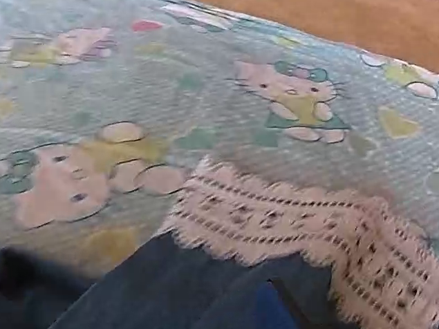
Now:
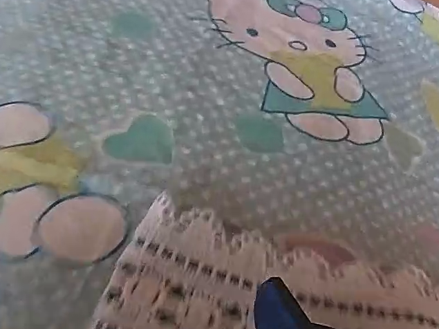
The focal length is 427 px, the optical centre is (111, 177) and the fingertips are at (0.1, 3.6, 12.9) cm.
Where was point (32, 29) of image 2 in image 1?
[128, 84]
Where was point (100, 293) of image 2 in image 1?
[172, 206]
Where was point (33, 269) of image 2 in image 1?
[135, 197]
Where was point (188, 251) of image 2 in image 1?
[219, 180]
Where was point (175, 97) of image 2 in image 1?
[215, 119]
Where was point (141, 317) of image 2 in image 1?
[194, 207]
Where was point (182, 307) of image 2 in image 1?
[215, 206]
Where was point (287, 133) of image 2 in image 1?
[280, 137]
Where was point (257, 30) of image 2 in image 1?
[266, 84]
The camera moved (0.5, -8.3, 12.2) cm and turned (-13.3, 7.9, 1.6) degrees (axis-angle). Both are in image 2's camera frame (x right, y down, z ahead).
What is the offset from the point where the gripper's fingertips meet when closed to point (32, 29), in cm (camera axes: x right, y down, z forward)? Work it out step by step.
In image 1: (128, 84)
Lens distortion: too large to triangulate
Depth by eye ≈ 21.2 cm
Right of the camera ≈ -4.1 cm
Down from the camera ≈ -7.8 cm
From the fingertips = (right, down, depth) − fingertips = (-4.1, -7.8, 21.2) − (0.1, 3.6, 12.9) = (-4.2, -11.4, 8.3) cm
Between the fingers? no
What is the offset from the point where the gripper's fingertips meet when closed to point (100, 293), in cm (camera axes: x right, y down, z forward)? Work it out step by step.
In image 1: (172, 206)
Lens distortion: small
Corrected for the turn = (172, 206) rotated by (13.3, -7.9, -1.6) degrees = (112, 105)
Parallax in y = 105 − 293 = -188 px
Pixels from centre = 105 − 177 = -72 px
Depth = (focal length × move down − pixels from centre × move ahead) / parallax = (427 × (-8.3) − (-72) × 12.2) / (-188) = (-3544.1 − (-878.4)) / (-188) = -2665.7 / (-188) = 14.2 cm
Right of the camera = (x − centre x) × depth / focal length = (100 − 111) × 14.2 / 427 = -0.4 cm
Down from the camera = (y − centre y) × depth / focal length = (293 − 177) × 14.2 / 427 = 3.9 cm
From the fingertips = (right, down, depth) − fingertips = (-0.4, 3.9, 14.2) − (0.1, 3.6, 12.9) = (-0.5, 0.3, 1.3) cm
Between the fingers? maybe
